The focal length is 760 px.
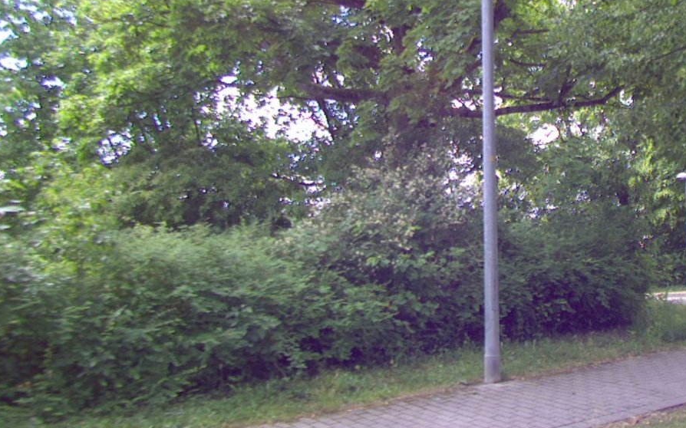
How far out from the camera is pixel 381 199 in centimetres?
842

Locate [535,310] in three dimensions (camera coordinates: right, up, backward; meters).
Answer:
(2.34, -1.13, -8.99)

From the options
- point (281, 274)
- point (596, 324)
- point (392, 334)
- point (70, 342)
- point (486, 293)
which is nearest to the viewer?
point (70, 342)

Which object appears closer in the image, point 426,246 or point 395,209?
point 426,246

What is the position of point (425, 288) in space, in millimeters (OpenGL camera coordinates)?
(874, -753, -7904)

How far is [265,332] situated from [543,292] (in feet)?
13.4

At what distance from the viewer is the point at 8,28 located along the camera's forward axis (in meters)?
22.2

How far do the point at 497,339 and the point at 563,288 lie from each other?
3.71 feet

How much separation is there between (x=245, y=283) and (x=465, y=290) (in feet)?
8.98

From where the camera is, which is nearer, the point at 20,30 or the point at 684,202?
the point at 20,30

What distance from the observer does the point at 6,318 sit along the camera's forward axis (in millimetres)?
6066

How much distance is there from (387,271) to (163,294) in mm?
2585

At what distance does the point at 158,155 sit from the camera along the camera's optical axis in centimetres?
1742

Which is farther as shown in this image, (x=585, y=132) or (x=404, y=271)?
(x=585, y=132)

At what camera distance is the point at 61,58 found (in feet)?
66.2

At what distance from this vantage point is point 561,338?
8.47 m

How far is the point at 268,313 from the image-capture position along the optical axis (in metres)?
6.84

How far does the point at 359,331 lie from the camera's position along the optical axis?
24.5ft

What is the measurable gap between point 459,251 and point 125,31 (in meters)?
7.03

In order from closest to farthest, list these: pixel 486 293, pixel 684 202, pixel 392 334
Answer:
pixel 392 334 → pixel 486 293 → pixel 684 202

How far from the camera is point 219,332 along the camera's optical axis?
20.8ft

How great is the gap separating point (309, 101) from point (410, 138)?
13426 millimetres

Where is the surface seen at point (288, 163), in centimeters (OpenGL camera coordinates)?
(-107, 100, -1606)
